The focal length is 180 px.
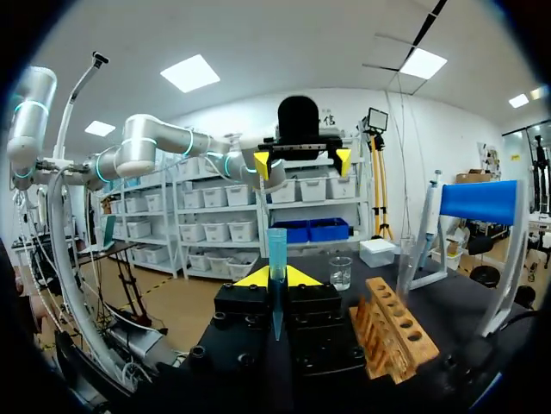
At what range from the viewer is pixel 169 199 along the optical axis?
92.40 inches

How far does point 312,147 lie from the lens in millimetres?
290

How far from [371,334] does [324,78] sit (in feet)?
9.02

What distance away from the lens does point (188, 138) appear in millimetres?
581

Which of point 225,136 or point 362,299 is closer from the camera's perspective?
point 362,299

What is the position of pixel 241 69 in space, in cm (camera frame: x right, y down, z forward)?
(-47.6, -166.7, 181.8)

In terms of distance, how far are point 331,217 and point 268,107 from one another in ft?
6.03

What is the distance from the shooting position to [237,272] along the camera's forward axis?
187.4 centimetres

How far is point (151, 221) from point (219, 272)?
5.883 feet

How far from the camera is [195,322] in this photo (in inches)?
47.90

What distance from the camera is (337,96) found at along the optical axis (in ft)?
7.55

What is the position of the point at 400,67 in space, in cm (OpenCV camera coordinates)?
(163.1, -179.4, 151.0)

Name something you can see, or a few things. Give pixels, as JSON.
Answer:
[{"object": "tube", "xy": [275, 258]}]

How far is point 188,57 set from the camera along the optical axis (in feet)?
4.48

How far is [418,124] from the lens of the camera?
6.991 feet

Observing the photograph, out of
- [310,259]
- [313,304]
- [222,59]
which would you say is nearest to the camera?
[313,304]

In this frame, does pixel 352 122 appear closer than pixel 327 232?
No

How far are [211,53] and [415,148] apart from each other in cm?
309.0
